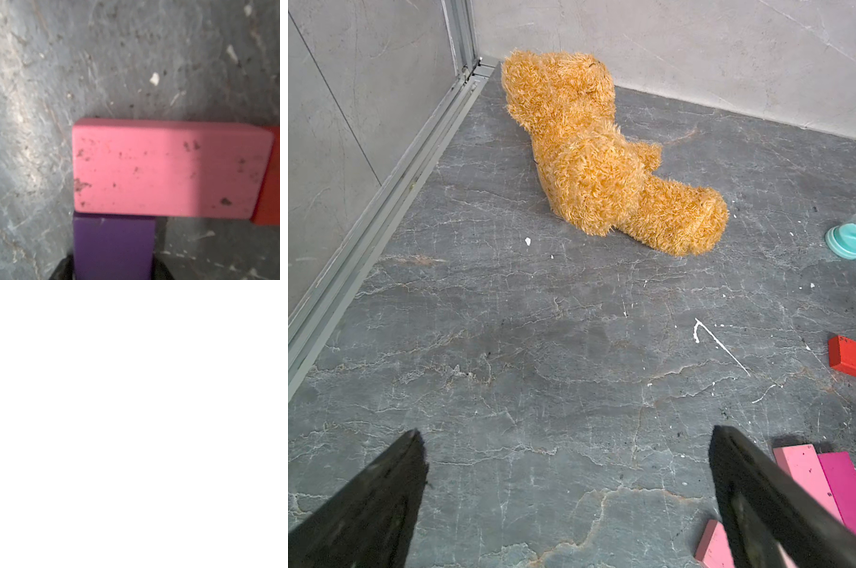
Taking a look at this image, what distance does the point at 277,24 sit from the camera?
7.3 cm

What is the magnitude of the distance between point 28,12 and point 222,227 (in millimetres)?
107

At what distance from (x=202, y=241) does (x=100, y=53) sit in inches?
3.33

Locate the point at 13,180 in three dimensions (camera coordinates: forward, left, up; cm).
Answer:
(7.7, 5.2, -1.6)

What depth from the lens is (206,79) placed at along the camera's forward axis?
0.075 m

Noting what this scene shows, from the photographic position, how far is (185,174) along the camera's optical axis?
67mm

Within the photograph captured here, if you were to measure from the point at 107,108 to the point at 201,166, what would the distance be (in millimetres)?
37

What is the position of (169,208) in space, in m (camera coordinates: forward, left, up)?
(0.070, -0.010, -0.022)

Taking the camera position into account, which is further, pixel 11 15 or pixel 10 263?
pixel 10 263

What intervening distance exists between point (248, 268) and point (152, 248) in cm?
5.7

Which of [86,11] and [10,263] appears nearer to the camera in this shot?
[86,11]

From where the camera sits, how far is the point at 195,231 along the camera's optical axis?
0.299ft

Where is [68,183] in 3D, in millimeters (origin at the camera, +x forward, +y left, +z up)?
(79, 30, -17)

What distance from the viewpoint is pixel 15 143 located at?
0.073 meters

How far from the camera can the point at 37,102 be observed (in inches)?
2.76

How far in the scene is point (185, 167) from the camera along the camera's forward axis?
0.067 m

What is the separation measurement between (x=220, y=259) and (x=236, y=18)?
0.301 feet

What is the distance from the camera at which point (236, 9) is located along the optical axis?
7.1 centimetres

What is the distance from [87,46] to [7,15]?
0.027 meters

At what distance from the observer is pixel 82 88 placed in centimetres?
7.1
